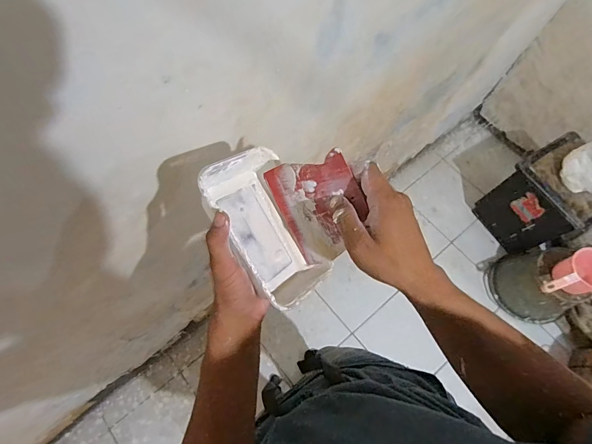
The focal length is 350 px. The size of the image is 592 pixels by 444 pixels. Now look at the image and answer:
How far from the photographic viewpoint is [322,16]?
437mm

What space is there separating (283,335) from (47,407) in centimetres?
74.2

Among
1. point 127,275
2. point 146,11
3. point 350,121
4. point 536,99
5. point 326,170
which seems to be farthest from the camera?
point 536,99

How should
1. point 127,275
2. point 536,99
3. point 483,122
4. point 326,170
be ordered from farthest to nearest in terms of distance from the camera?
point 483,122, point 536,99, point 127,275, point 326,170

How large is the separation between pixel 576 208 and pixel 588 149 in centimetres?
18.0

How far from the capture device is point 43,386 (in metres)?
0.777

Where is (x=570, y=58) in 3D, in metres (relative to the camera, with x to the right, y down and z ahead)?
(0.942, -0.564, 1.318)

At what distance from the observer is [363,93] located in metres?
0.731

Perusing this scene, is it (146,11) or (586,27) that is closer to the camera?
(146,11)

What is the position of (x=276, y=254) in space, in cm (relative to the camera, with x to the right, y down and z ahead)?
(-2.4, 3.8, 41.2)

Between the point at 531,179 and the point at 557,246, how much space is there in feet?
1.101

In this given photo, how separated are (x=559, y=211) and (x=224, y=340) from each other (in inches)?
50.12

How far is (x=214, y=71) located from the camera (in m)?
0.383

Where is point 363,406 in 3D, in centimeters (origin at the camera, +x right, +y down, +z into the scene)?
(7.3, 20.4, 39.4)

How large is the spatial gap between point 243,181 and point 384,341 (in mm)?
1081

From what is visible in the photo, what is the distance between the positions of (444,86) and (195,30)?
901 mm

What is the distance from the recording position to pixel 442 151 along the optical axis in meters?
1.644

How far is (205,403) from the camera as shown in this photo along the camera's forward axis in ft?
1.115

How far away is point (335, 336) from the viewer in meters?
1.334

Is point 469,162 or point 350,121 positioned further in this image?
point 469,162

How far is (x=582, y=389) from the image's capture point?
341mm

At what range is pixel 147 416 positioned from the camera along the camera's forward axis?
1144 millimetres

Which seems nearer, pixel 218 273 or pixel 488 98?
pixel 218 273
